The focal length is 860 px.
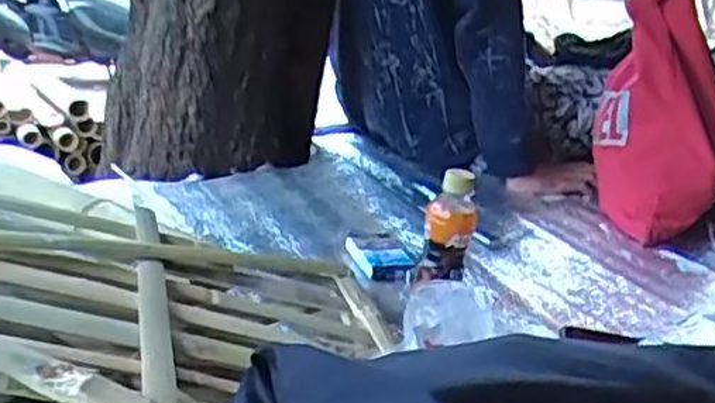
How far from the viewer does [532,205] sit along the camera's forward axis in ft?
4.174

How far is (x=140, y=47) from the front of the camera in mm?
1225

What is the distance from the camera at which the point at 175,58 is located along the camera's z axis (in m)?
1.152

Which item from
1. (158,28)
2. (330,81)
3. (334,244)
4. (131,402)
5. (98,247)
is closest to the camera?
(131,402)

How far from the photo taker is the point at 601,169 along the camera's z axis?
1227 millimetres

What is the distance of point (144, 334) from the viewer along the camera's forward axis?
1.993 feet

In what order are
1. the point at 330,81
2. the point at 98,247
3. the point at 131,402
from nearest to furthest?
the point at 131,402 < the point at 98,247 < the point at 330,81

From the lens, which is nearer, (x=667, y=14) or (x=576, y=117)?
(x=667, y=14)

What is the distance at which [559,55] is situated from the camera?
145.6cm

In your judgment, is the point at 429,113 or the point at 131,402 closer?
the point at 131,402

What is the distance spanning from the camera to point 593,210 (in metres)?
1.278

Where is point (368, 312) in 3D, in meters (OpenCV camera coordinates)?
(0.011, 0.103, 0.801)

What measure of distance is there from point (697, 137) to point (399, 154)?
46.0 cm

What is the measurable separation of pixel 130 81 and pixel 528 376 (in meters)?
1.003

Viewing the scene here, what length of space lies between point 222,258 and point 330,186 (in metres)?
0.408

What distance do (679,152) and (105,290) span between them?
0.804 m

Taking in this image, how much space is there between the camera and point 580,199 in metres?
1.306

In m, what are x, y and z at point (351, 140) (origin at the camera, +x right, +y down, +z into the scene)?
(-0.009, -0.104, 1.465)

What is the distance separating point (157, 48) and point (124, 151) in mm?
160

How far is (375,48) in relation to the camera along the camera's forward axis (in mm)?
1288

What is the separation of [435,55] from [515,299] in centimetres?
46.8

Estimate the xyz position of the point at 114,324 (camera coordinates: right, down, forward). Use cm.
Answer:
(-17.3, 8.8, 62.6)

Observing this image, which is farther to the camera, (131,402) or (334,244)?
(334,244)
